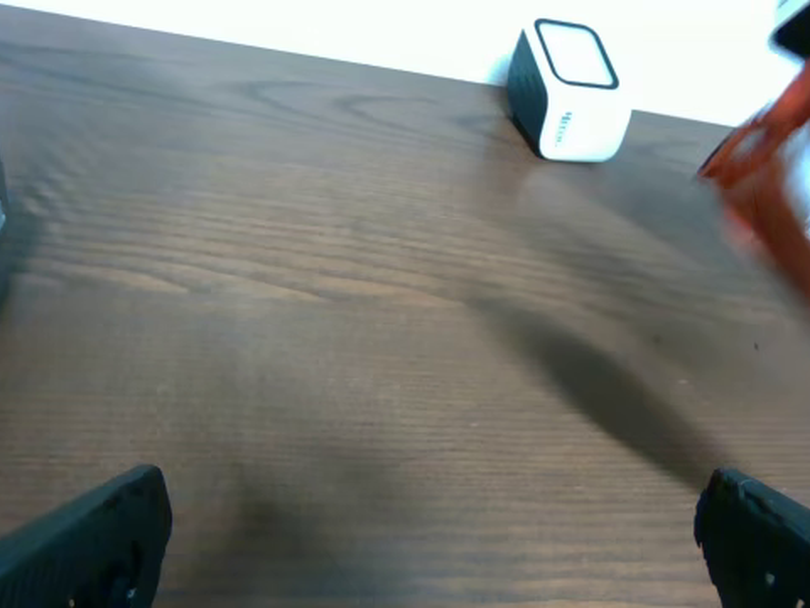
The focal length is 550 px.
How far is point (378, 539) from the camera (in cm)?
23.0
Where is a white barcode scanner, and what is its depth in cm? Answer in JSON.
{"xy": [564, 86], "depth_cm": 46.6}
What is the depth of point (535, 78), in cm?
48.5
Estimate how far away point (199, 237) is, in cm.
33.5
